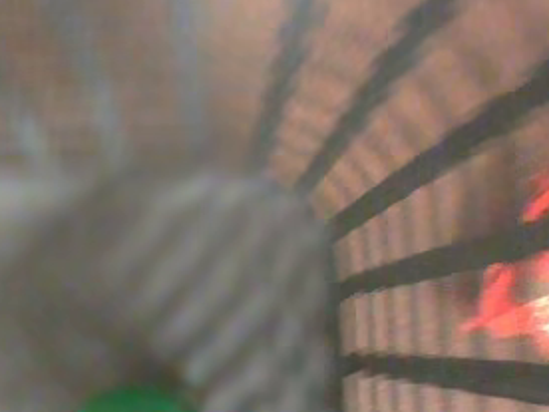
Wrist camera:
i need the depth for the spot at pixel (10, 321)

12.4 in.

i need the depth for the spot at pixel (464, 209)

15.1 in.

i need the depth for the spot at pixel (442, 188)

15.1 in.

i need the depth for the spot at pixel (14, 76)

12.5 in.

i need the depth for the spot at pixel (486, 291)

14.7 in.

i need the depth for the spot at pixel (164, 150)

13.2 in.

